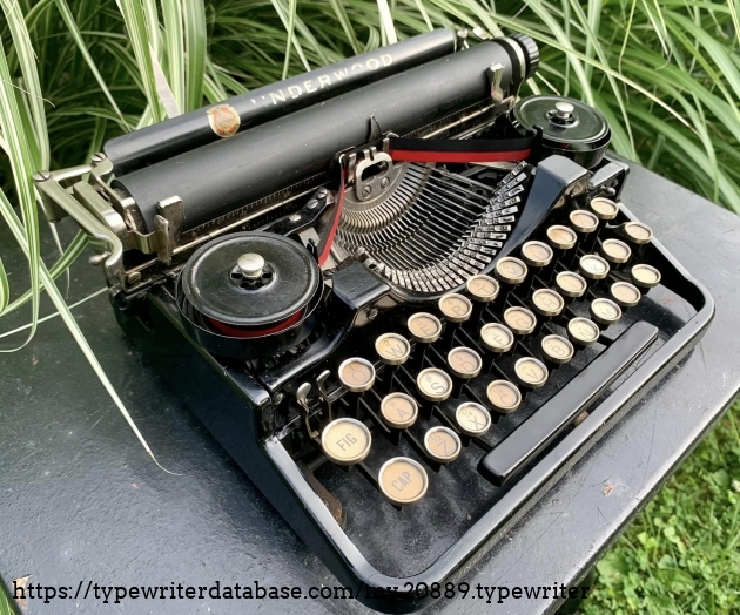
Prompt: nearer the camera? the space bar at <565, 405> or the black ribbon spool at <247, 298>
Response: black ribbon spool

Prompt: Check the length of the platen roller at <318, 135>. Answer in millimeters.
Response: 181

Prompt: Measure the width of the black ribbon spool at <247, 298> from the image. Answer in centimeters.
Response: 5.7

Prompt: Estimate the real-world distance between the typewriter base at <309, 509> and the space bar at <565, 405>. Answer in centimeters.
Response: 13.1

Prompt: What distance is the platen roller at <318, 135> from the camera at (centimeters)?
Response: 45.3

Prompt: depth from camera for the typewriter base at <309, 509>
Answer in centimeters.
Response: 39.4

